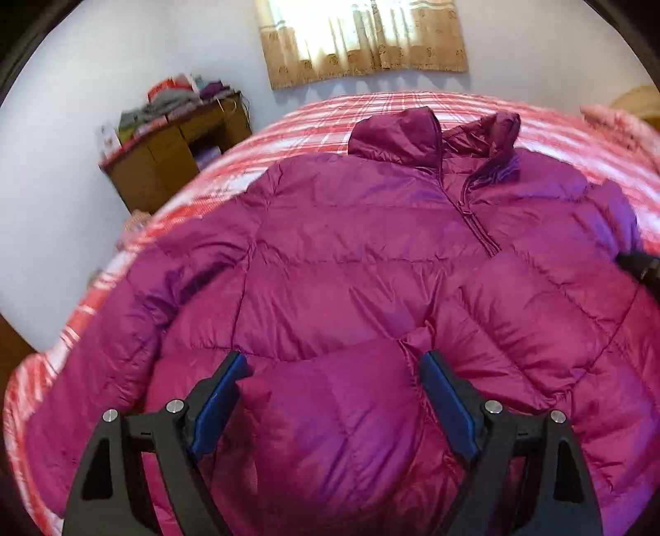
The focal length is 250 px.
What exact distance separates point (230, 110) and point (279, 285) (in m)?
2.053

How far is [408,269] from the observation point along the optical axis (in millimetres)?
123

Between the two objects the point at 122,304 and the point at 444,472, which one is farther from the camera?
the point at 122,304

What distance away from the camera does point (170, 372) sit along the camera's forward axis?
0.354 ft

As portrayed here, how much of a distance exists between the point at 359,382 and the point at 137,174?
1.659m

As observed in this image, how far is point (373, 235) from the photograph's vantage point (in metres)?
0.147

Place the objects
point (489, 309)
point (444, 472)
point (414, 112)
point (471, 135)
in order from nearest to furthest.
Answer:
point (444, 472) → point (489, 309) → point (414, 112) → point (471, 135)

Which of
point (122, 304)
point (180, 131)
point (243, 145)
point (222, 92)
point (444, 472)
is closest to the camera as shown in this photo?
point (444, 472)

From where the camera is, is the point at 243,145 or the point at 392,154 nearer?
the point at 392,154

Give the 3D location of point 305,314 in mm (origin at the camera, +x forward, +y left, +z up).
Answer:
(120, 13, -14)

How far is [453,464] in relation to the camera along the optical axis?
6.2 centimetres

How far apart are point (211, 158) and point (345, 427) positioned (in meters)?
1.924

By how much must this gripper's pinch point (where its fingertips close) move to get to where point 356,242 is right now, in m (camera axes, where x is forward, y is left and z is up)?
(0.014, -0.014, 0.059)

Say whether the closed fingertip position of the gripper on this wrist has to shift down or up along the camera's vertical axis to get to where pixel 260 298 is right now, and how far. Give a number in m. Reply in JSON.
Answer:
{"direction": "up", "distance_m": 0.027}

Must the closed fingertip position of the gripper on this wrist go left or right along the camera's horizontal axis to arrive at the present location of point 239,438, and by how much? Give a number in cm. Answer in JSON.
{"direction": "left", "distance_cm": 3.7}

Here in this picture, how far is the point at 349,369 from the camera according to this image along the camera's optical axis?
9.5 centimetres

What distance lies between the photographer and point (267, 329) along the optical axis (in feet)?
0.390

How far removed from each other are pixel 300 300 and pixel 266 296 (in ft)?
0.067

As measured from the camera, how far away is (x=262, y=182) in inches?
8.57

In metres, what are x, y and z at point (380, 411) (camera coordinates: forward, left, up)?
(0.080, -0.017, -0.044)

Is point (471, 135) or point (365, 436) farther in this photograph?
point (471, 135)

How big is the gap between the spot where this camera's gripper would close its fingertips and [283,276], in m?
0.048

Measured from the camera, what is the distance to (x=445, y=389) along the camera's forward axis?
0.075m

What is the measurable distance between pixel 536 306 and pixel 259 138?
629 millimetres

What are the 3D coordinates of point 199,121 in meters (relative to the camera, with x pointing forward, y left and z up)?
(1.266, 0.884, 1.087)

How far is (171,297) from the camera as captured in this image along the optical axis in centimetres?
14.3

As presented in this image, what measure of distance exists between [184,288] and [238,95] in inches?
85.95
